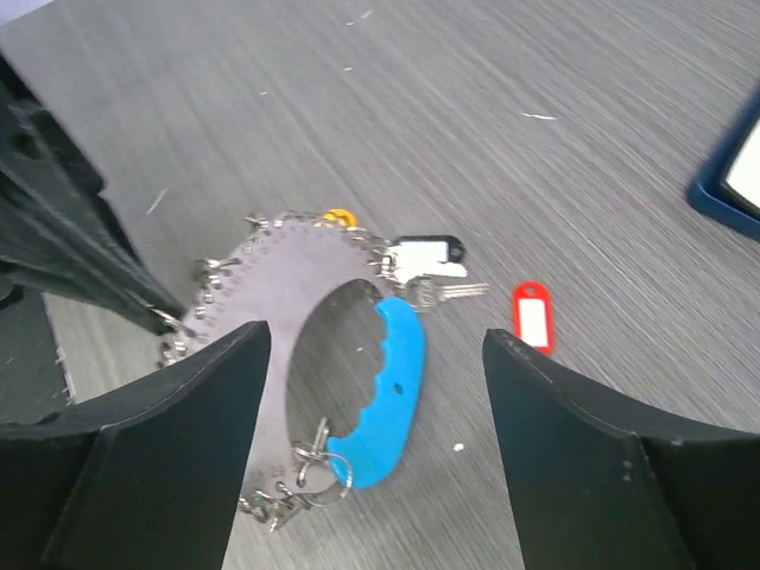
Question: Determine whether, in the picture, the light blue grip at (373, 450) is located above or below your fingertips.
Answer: below

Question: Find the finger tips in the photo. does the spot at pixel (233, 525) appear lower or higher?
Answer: lower

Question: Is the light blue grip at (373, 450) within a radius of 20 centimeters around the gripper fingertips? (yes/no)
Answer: yes

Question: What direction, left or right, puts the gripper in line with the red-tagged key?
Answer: right

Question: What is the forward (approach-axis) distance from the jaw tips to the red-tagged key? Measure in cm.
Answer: 9

